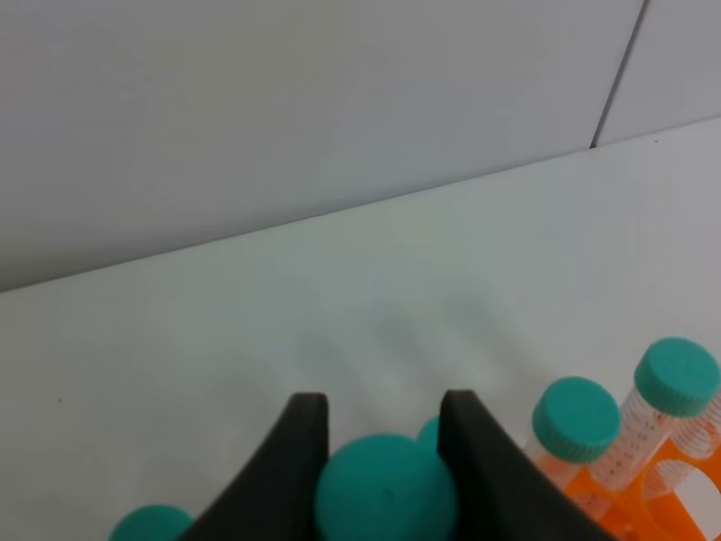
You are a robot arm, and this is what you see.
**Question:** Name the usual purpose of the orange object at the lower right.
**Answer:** Holding tubes upright

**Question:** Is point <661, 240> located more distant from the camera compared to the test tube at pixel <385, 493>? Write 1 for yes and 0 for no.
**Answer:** 1

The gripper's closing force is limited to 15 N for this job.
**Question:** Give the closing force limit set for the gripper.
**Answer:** 15 N

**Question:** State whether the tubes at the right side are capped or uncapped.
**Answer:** The tubes at the right are capped.

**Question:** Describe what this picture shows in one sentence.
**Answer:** A dark two-fingered gripper is at a teal cap, with more teal-capped clear tubes and an orange rack nearby on a pale surface.

